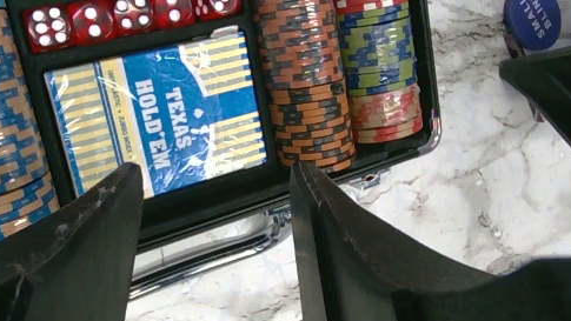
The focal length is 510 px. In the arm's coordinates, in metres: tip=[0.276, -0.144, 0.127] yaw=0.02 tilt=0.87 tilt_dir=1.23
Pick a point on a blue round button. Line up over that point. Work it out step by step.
Blue round button: at (531, 2)
Spot straight below the gripper: (152, 137)
Gap right in the picture ≈ 0.260 m
Gap up in the picture ≈ 0.075 m
Picture right, in the arm's axes = (cos(yaw), sin(yaw)) = (cos(0.02), sin(0.02)) = (1.000, 0.020)
Picture up, in the arm's axes = (-sin(yaw), cos(yaw)) = (-0.020, 1.000)
Move = gap right × picture right + gap up × picture up = 0.260 × (1.000, 0.020) + 0.075 × (-0.020, 1.000) = (0.259, 0.080) m
Target = tip + move = (0.276, -0.144) + (0.259, 0.080) = (0.535, -0.064) m
Length of the move = √(0.259² + 0.080²) = 0.271 m
Already lined up (within 0.02 m)? 0.271 ≥ 0.02, so no
